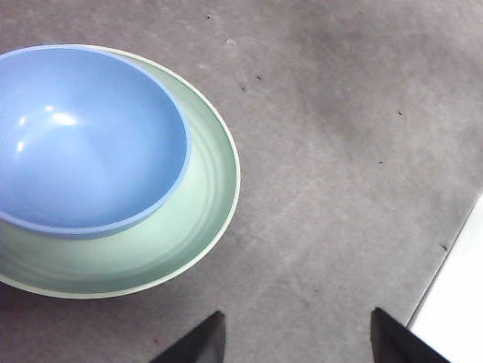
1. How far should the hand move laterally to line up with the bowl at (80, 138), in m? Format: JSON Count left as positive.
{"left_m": 0.150}
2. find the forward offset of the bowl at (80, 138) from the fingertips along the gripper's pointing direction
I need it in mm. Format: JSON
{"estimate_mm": 184}
